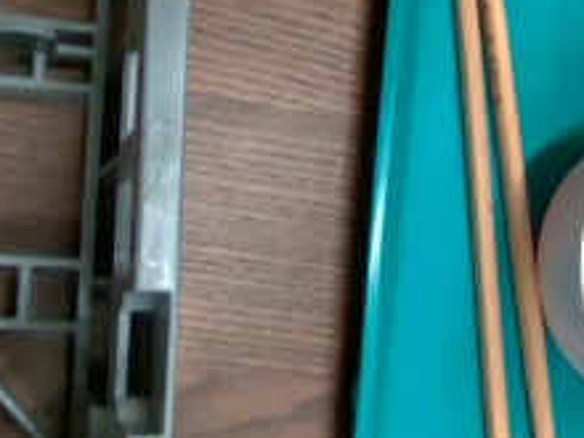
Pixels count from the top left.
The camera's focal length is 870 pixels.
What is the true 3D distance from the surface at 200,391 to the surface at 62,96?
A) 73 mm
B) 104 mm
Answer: B
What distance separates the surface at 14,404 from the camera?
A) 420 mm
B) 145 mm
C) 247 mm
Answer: C
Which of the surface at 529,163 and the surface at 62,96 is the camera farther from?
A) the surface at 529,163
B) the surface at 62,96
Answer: A
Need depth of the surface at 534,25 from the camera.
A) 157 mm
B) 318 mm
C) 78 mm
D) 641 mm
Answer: B
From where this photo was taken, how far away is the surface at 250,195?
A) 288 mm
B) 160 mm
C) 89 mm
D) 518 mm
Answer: A
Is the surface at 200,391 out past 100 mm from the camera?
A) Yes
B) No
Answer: A
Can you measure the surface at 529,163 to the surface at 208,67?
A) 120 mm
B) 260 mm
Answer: A
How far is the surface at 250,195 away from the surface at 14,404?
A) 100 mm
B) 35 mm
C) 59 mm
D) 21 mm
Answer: A
